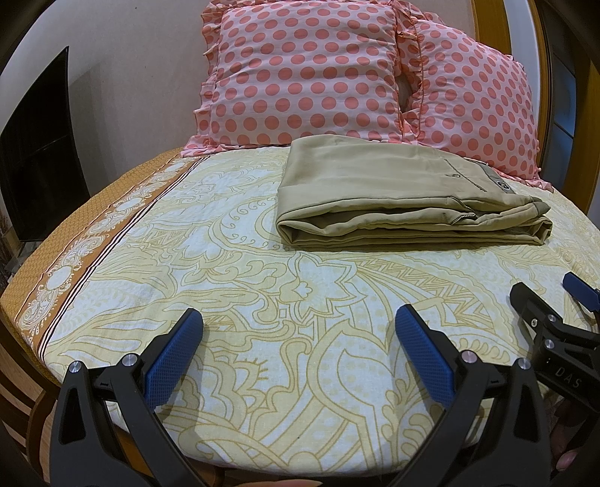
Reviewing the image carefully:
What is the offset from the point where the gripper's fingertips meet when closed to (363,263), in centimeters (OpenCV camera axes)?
(4.2, -2.3, 1.7)

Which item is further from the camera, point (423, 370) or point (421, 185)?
point (421, 185)

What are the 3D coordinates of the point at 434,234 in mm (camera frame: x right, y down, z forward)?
(103, -8, 154)

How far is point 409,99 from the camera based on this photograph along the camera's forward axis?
0.428 metres

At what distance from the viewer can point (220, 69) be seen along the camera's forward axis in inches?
14.68

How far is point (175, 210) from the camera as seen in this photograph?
21.6 centimetres

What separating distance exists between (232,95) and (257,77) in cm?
6.2

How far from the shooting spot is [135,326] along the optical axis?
0.103m

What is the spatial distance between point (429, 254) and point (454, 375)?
0.113 metres

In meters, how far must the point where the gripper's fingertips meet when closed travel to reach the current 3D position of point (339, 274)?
0.031

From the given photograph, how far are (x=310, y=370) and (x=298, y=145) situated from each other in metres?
0.258

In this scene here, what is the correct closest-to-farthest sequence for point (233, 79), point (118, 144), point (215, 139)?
point (233, 79), point (215, 139), point (118, 144)

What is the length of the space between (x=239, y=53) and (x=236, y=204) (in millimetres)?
391

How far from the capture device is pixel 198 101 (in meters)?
0.489

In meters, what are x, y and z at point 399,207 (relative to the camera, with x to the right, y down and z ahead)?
(0.069, -0.026, 0.146)

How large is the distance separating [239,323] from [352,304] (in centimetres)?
6.1

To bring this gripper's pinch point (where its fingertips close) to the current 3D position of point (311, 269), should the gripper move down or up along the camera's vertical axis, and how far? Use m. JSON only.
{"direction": "up", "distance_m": 0.019}

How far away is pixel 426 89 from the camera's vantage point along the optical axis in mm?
377

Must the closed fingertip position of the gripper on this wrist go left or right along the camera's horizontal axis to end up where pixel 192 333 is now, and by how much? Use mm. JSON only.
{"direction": "left", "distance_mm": 49}

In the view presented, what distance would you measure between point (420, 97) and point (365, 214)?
0.471 metres

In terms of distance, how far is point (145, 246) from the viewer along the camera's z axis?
16.6 centimetres

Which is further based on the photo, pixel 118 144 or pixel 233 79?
pixel 118 144

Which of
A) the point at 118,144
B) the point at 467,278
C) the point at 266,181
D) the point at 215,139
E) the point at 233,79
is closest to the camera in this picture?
the point at 467,278

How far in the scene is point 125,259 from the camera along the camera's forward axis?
152 millimetres

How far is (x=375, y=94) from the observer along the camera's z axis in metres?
0.372

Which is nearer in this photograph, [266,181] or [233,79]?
[266,181]

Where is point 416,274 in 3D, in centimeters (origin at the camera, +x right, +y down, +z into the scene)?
(7.7, 2.0, 13.6)
